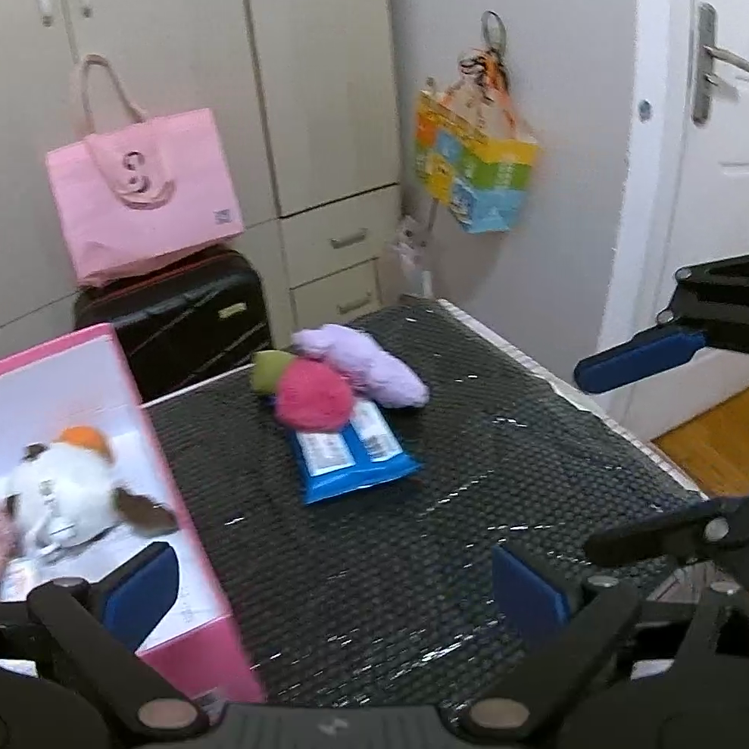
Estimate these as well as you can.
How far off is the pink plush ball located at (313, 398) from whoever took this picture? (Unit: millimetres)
419 mm

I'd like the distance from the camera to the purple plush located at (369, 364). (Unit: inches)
17.1 in

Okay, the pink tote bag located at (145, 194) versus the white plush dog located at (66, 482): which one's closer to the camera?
the white plush dog

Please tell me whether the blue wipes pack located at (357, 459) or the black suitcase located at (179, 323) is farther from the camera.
the black suitcase

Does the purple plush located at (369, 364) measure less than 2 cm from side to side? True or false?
false

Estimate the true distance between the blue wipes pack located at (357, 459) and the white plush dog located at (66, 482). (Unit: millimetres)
206 mm

